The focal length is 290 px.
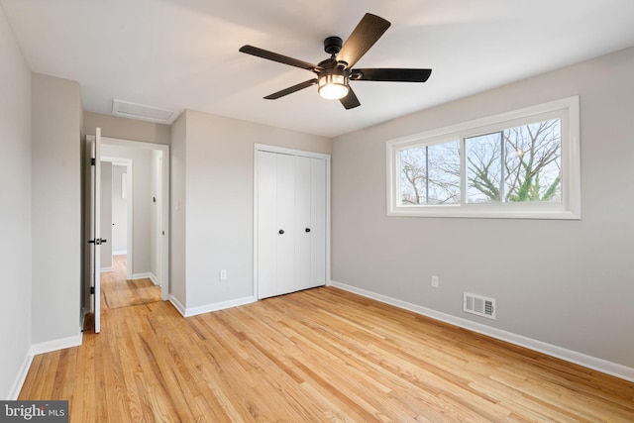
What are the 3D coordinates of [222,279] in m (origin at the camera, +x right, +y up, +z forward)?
(-1.19, -0.86, 3.69)

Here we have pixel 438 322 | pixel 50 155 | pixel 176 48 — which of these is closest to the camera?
pixel 176 48

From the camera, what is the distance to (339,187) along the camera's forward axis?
4.65m

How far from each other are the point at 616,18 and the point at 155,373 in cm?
394

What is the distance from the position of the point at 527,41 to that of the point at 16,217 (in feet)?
12.4

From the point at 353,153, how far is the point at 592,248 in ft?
9.52

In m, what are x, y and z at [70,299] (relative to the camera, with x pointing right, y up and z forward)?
(-2.24, -0.80, 2.67)

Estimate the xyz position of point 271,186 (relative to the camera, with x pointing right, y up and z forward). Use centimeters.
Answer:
(-64, 35, 415)

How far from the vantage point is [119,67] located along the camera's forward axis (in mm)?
2420

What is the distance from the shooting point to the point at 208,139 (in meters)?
3.58

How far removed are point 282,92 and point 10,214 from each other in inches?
78.3

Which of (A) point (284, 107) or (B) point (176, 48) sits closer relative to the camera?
(B) point (176, 48)

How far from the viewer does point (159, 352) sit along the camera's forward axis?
2.56 m

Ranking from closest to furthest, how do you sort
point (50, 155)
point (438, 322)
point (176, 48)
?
point (176, 48) → point (50, 155) → point (438, 322)

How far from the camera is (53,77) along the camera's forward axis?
260 centimetres

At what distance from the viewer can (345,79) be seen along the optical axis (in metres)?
1.92

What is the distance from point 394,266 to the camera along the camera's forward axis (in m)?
3.80

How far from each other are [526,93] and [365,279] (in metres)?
2.84

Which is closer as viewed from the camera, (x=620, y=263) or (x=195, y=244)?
(x=620, y=263)

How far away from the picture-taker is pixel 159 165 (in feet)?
15.5

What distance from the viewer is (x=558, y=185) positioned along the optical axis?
256 cm

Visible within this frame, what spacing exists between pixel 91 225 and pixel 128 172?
2.46 meters

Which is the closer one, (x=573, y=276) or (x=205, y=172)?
(x=573, y=276)
